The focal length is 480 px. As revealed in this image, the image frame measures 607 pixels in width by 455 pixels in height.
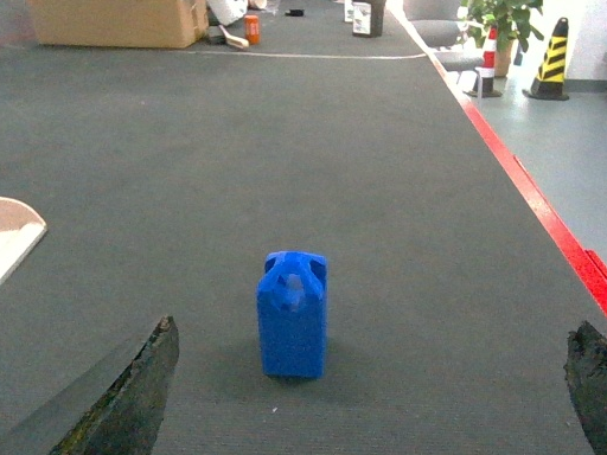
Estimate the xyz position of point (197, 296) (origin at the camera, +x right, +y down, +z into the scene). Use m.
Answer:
(-0.097, 0.064, 0.443)

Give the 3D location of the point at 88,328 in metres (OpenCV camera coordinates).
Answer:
(-0.182, 0.086, 0.410)

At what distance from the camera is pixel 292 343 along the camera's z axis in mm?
337

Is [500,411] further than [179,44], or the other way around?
[179,44]

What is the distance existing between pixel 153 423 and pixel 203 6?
1.73m

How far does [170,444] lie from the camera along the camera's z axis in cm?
31.2

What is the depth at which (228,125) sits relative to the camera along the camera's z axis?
870mm

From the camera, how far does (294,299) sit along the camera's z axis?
12.66 inches

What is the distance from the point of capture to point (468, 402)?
0.33 m

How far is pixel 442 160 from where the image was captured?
73.0cm

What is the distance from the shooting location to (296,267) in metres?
0.32

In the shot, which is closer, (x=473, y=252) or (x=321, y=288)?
(x=321, y=288)

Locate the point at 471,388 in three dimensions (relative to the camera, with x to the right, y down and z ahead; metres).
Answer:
(0.123, 0.118, 0.342)

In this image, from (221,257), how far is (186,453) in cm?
22.3

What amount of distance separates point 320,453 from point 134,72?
1.13m

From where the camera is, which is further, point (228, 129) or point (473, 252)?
point (228, 129)

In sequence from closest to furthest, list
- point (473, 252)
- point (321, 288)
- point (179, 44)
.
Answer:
point (321, 288)
point (473, 252)
point (179, 44)

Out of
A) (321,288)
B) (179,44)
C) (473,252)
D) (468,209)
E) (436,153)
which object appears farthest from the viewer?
(179,44)

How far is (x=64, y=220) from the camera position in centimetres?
57.3

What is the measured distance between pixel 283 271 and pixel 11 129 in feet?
2.43

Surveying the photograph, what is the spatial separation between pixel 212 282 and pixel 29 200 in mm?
314

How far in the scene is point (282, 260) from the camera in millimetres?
329

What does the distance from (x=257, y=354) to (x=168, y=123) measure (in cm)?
61.1
